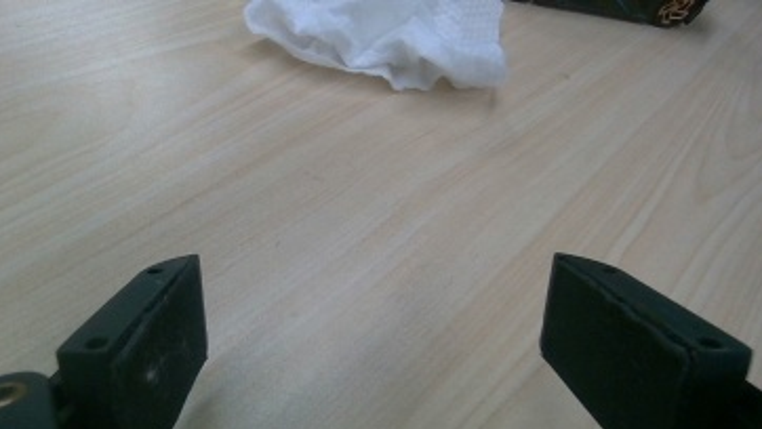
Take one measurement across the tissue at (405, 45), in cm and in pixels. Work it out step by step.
Real size ≈ 9.0 cm
Opposite edges: (281, 45), (499, 45)
Size in the image = 499 - 281 = 218 px
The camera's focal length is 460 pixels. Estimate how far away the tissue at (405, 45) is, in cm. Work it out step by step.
Distance = focal length × real size / size in the image = 460 × 9.0 / 218 = 19.0 cm
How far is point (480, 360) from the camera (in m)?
0.13
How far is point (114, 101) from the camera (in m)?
0.16
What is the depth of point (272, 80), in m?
0.18
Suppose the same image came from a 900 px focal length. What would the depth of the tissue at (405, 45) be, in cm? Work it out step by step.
Distance = focal length × real size / size in the image = 900 × 9.0 / 218 = 37.2 cm
